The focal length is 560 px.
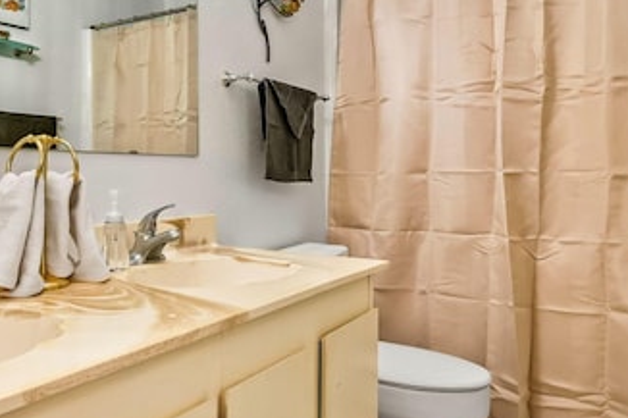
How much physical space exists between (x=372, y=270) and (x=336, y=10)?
145 centimetres

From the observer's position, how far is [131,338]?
0.73m

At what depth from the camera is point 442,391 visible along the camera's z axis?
5.77ft

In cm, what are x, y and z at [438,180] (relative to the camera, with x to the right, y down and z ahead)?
(45, -12, 230)

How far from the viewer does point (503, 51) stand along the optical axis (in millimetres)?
2188

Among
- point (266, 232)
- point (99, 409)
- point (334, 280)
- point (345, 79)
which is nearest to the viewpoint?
point (99, 409)

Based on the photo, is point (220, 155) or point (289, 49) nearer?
point (220, 155)

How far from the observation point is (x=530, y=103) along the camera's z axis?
2168mm

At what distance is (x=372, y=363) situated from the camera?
4.72ft

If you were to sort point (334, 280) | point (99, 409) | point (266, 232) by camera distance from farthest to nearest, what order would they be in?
point (266, 232), point (334, 280), point (99, 409)

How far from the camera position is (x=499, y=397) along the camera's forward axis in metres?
2.25

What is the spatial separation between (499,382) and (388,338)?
0.41 metres

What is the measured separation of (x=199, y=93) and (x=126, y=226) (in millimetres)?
542

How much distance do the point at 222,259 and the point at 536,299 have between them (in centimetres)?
128

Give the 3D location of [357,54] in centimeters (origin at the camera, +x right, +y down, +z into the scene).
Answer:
(16, -65, 239)

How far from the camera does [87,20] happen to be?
124cm

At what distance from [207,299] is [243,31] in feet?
3.78

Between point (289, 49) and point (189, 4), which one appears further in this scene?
point (289, 49)

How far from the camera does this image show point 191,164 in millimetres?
1618

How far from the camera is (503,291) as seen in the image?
220 cm

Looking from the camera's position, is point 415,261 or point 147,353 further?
point 415,261

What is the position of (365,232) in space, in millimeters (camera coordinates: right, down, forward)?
(188, 90, 2406)

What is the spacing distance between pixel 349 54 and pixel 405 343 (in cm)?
120
